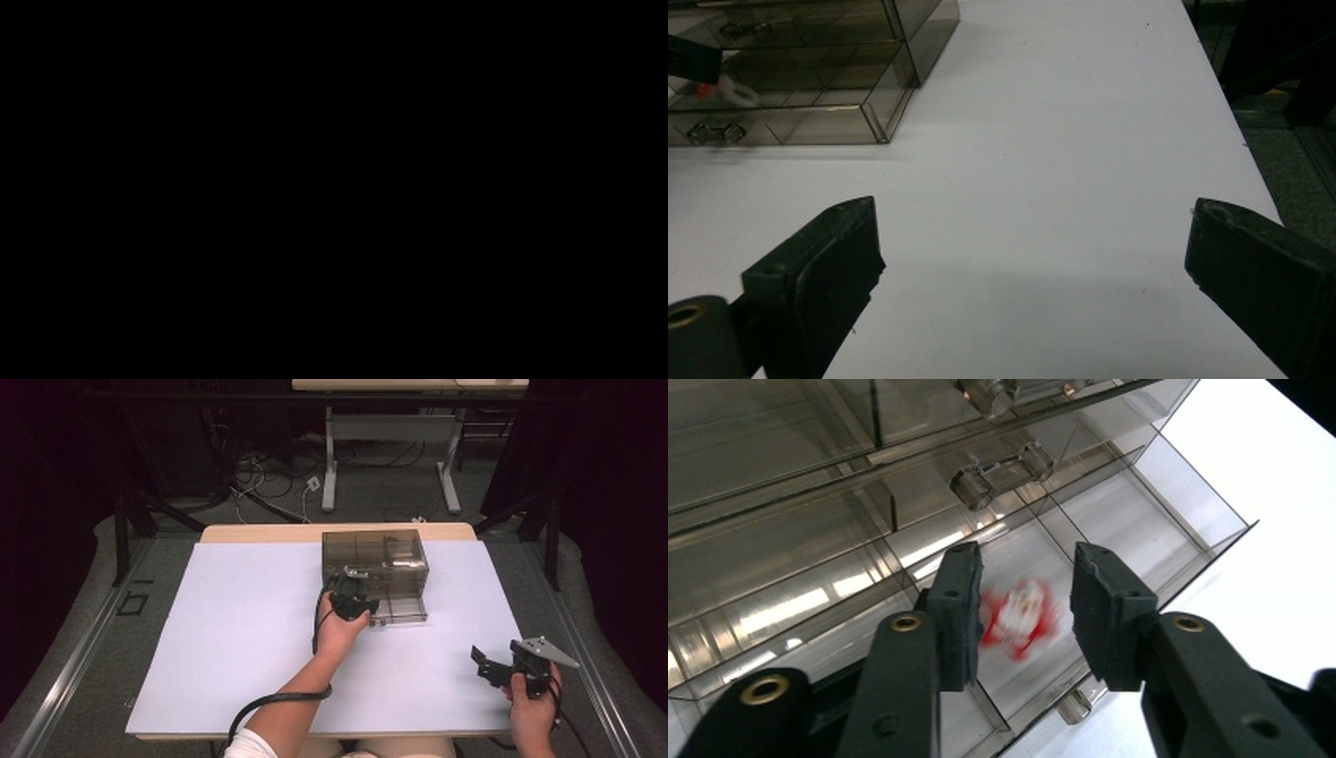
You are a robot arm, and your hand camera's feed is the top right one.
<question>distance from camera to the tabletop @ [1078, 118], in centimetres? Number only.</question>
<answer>21.5</answer>
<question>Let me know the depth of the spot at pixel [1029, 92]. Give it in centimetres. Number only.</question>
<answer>24.4</answer>
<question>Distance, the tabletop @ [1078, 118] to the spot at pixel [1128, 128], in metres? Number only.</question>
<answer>0.031</answer>
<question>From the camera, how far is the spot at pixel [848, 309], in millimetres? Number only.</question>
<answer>71</answer>
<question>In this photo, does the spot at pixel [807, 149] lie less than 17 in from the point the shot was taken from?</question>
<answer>yes</answer>
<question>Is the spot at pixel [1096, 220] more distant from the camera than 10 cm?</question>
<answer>yes</answer>
